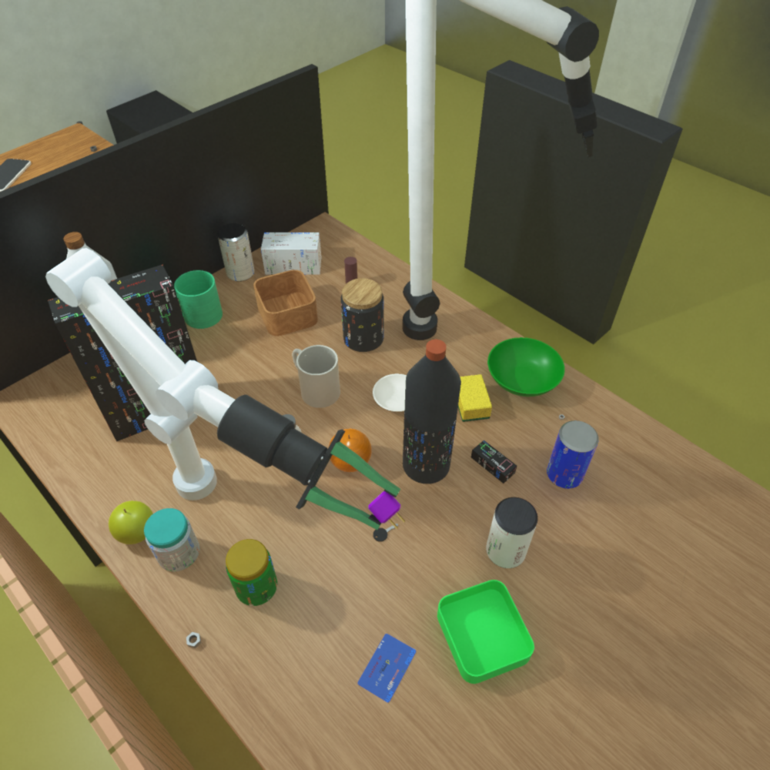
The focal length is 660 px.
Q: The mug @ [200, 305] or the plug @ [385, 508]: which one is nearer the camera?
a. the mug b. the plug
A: b.
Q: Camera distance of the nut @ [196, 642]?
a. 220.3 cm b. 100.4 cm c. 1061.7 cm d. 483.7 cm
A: b.
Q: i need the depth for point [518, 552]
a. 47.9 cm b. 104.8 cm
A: b.
